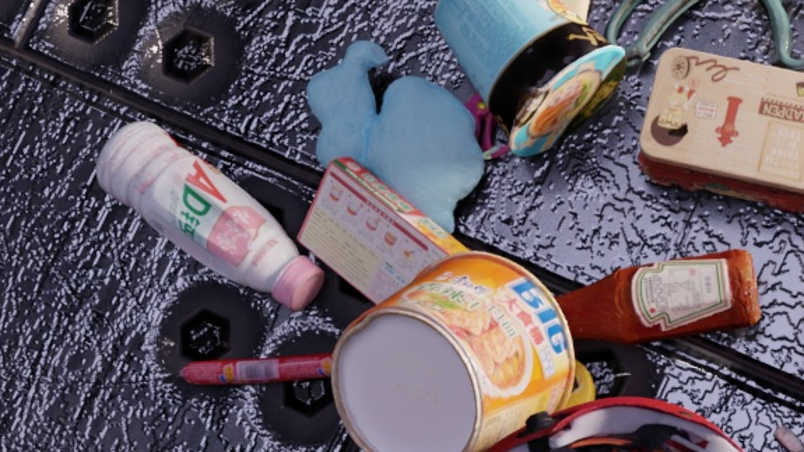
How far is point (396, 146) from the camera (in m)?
0.970
